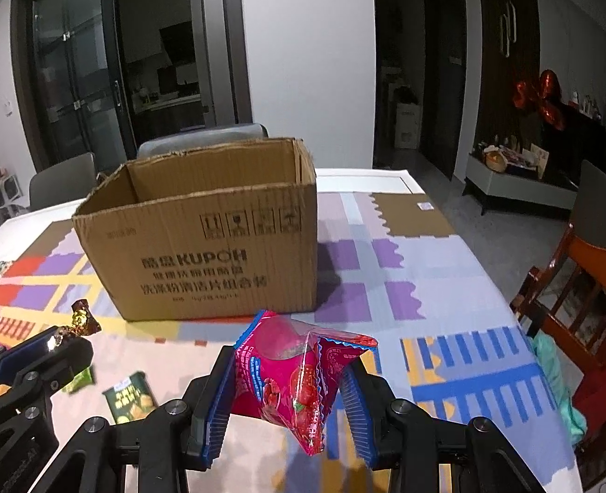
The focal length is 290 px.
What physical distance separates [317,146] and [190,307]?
1.26 m

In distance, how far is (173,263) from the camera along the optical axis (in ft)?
0.81

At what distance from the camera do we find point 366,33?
3.428 ft

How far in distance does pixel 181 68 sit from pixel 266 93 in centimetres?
275.6

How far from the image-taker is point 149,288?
26.3 centimetres

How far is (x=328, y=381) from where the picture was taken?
90 mm

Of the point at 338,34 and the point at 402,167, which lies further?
the point at 402,167

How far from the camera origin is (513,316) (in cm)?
28.7

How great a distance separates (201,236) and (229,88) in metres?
1.36

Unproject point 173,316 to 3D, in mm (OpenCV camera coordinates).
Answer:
(-146, 77, 294)

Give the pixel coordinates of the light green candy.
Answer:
(80, 380)

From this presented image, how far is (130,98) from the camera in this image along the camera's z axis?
4.268 feet

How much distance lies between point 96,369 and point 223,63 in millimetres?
1476

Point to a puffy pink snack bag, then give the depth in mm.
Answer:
(298, 374), 82 mm

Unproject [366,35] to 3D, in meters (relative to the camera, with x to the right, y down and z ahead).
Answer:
(0.306, -0.989, 1.051)

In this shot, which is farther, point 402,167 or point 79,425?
point 402,167

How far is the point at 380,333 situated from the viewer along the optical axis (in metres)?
0.28

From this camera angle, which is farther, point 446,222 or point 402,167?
point 402,167

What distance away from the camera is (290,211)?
229mm
